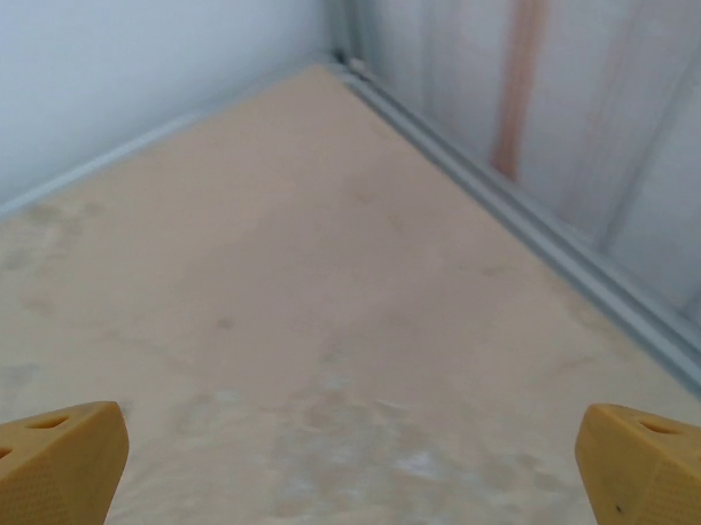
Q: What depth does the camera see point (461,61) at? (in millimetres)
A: Approximately 386 millimetres.
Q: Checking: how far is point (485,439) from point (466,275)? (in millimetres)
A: Approximately 114 millimetres.
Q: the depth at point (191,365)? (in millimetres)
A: Approximately 322 millimetres.
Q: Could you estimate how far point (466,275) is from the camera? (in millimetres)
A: Approximately 329 millimetres.
